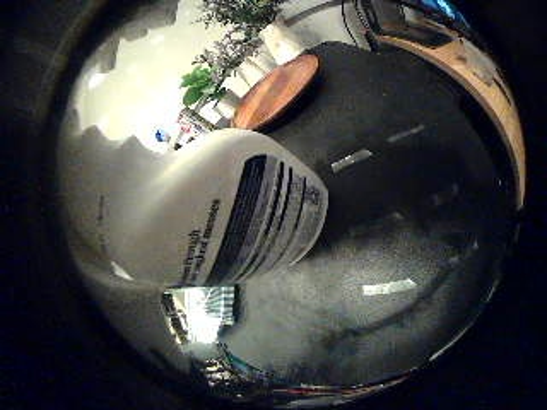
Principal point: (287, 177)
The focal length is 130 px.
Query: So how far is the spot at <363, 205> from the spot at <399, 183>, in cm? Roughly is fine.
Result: ~4 cm
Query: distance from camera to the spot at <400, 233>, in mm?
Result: ~84 mm
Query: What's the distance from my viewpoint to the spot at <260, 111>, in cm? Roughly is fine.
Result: ~24 cm
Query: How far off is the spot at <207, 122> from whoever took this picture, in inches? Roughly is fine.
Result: ~15 in
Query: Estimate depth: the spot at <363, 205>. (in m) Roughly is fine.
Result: ~0.11 m
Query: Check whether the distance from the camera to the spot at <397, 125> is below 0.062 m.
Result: No
